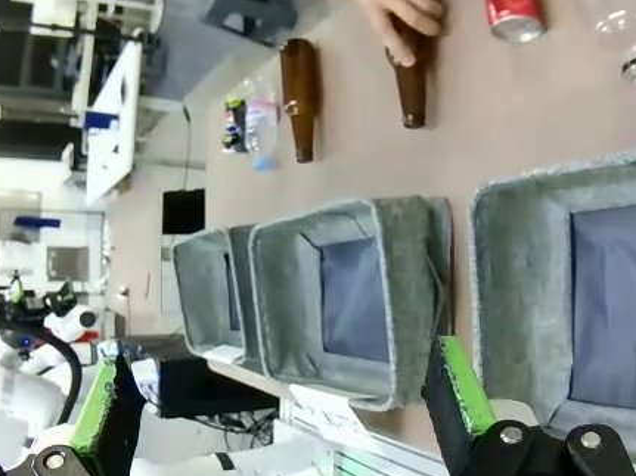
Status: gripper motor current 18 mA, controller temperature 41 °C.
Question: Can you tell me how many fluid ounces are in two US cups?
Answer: 16 fluid ounces

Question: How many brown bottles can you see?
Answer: Two

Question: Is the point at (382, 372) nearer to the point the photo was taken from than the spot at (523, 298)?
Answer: No

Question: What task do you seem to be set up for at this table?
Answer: I seem to be set up to sort drink containers and other items into bins.

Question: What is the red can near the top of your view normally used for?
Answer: Holding a drink

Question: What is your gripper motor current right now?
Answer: My gripper motor current is 18 mA.

